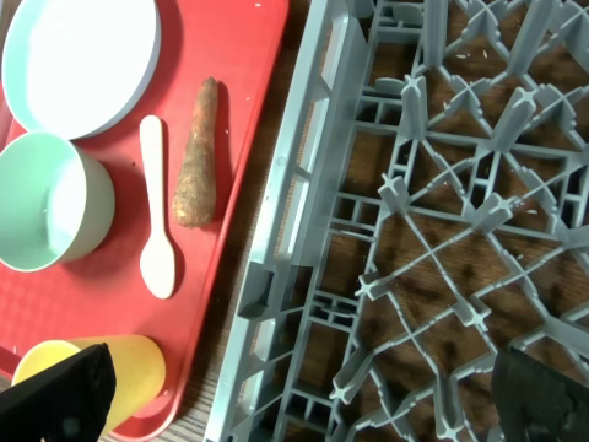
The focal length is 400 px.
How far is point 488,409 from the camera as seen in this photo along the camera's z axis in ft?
0.823

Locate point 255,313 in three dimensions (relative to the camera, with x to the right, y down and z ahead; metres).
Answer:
(-0.020, 0.049, 0.212)

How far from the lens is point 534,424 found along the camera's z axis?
7.9 centimetres

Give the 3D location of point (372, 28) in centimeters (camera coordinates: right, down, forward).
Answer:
(5.6, -13.8, 28.3)

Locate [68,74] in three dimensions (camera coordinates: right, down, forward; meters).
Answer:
(-0.223, -0.145, 0.394)

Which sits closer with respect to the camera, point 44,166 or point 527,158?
point 527,158

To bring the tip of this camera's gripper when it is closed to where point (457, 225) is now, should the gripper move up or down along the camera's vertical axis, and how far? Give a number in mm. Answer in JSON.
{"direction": "up", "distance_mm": 32}

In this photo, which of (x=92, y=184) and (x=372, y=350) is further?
(x=92, y=184)

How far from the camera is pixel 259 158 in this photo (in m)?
0.317

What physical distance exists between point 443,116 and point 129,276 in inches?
11.18

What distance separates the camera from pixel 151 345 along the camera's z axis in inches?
12.88

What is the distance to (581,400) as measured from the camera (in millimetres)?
66

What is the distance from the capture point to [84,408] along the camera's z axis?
0.083 meters

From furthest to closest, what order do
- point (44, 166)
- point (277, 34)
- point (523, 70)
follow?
point (44, 166)
point (277, 34)
point (523, 70)

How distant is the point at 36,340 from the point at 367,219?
0.331 meters

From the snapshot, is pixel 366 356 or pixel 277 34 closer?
pixel 366 356

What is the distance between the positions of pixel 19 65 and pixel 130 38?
0.439 ft

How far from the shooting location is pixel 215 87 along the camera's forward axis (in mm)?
328

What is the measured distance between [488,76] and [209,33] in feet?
0.760

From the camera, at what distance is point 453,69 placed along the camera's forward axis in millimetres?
271

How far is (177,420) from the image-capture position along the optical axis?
319 millimetres

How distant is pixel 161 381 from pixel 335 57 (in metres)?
0.277

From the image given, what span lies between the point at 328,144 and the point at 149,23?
8.73 inches

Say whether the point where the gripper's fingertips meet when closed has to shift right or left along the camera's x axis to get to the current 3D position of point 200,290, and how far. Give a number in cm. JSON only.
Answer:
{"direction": "left", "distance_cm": 7.7}

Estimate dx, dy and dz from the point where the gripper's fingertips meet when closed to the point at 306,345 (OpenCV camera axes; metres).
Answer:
(0.007, 0.056, 0.195)

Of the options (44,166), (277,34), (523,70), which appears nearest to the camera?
(523,70)

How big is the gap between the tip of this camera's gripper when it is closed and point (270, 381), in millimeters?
187
